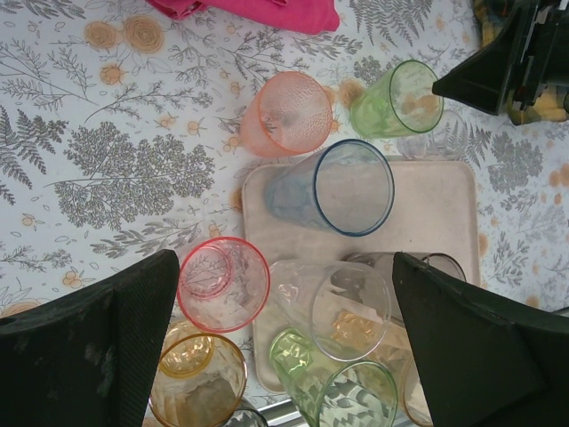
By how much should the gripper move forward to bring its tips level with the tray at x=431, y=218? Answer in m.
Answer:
About 0.250 meters
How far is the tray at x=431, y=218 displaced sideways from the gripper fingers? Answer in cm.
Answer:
Right by 22.0 centimeters
